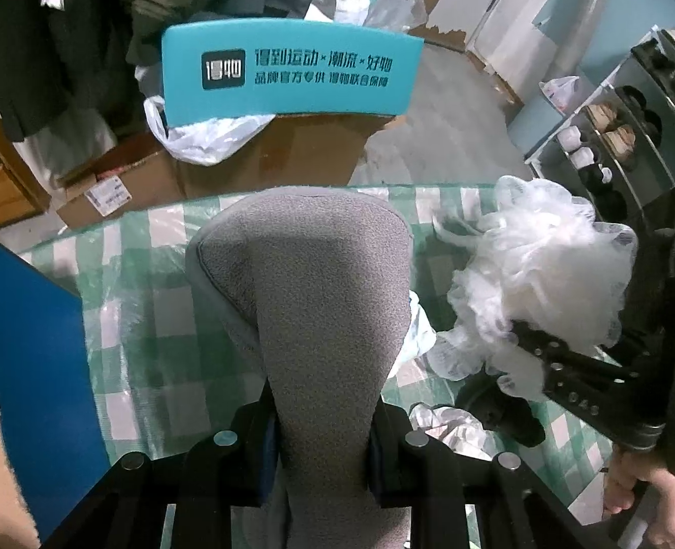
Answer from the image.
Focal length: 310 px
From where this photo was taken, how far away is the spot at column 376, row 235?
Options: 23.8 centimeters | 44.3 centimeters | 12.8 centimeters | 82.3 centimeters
12.8 centimeters
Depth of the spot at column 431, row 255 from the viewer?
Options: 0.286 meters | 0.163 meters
0.286 meters
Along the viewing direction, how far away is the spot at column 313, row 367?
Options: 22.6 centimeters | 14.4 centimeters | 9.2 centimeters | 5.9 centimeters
9.2 centimeters
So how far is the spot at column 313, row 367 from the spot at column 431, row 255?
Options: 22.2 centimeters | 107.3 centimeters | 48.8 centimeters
22.2 centimeters
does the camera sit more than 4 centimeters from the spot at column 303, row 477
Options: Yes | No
Yes
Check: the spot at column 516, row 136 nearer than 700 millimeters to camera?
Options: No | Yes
No
